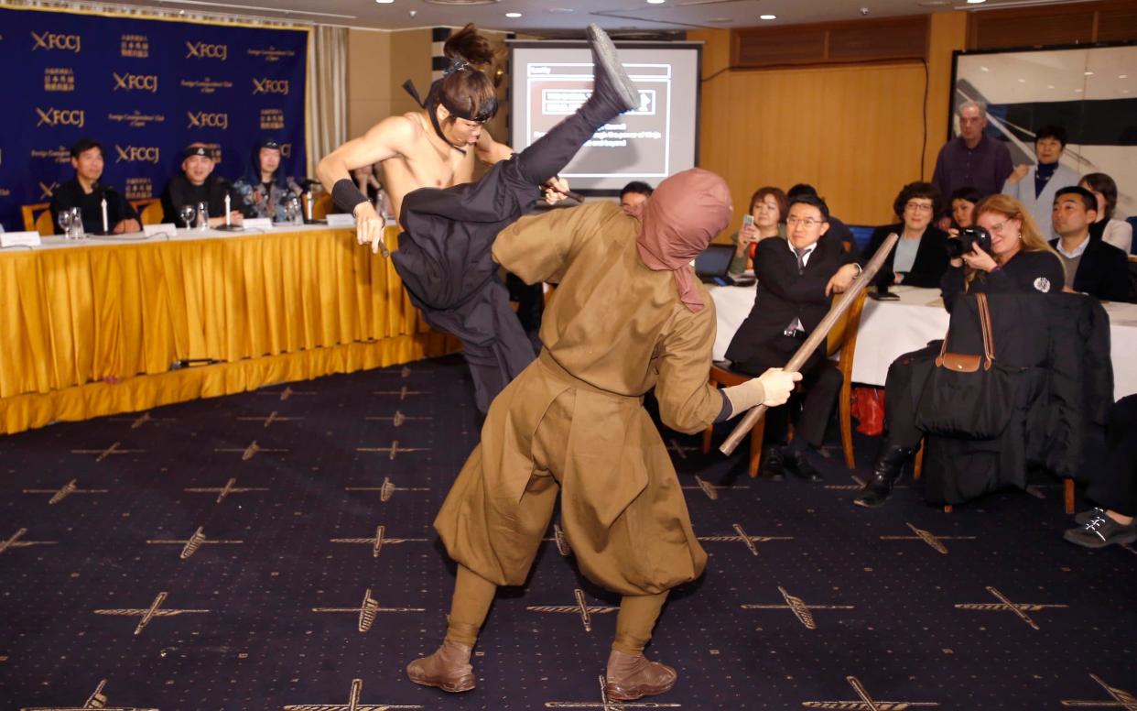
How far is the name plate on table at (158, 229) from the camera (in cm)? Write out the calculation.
Opposite edges: (142, 230), (177, 230)
True size ≈ 18.3 cm
Apparent size = 177 − 142 = 35 px
Focal length ≈ 1050 px
Depth = focal length × true size ÷ apparent size = 1050 × 18.3 ÷ 35 = 549.0 cm
